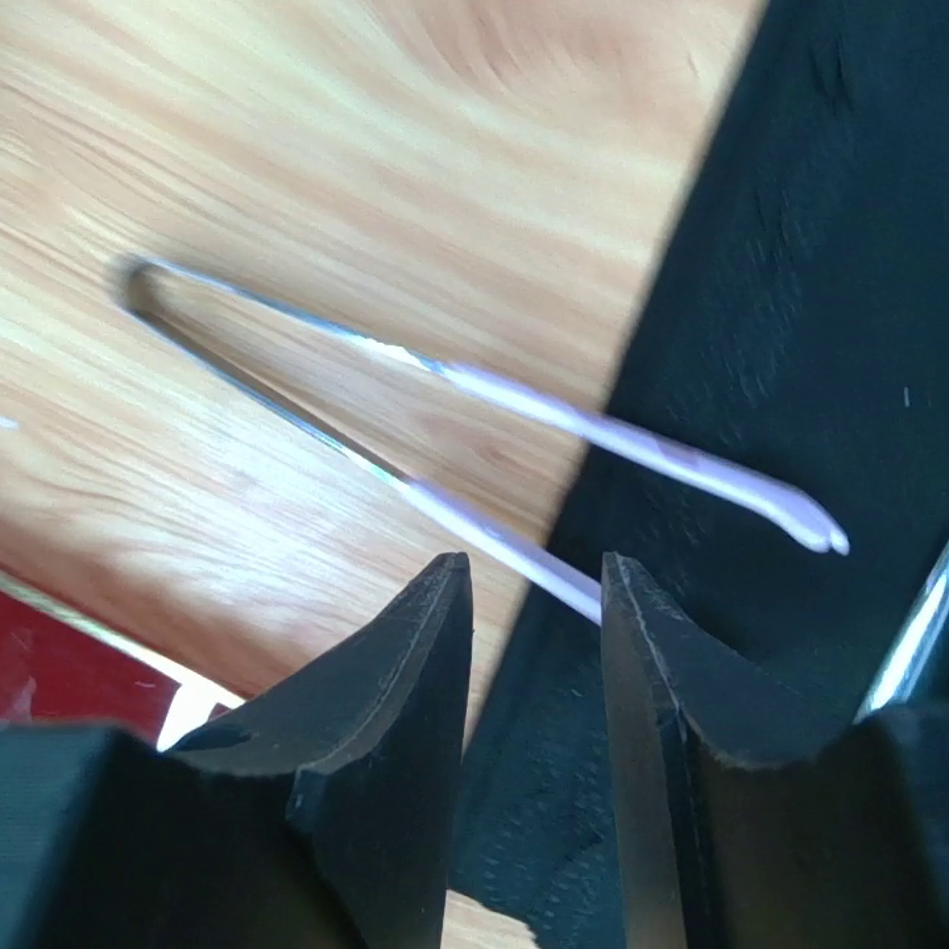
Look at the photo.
[request] After spinning the image a full circle, would the tweezers at (765,496) lie left or right of centre?
[reply] Right
[request] Could the gripper sweep through the whole left half of the photo and hit the tweezers at (765,496)?
[reply] No
